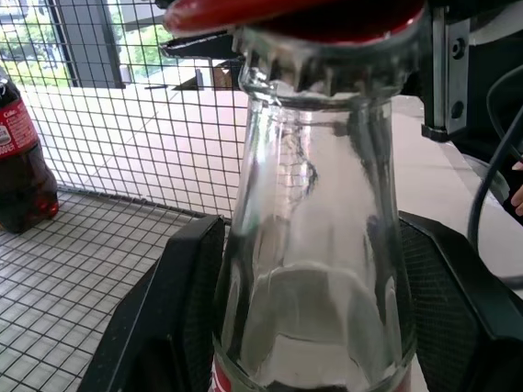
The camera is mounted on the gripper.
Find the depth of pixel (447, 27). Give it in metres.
0.112 m
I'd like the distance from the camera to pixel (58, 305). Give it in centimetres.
23.3 cm
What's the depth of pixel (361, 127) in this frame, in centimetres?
6.9 cm
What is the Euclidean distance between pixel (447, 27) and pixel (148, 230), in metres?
0.251 m
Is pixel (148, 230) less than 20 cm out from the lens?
no
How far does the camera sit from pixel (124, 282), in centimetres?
24.9 cm
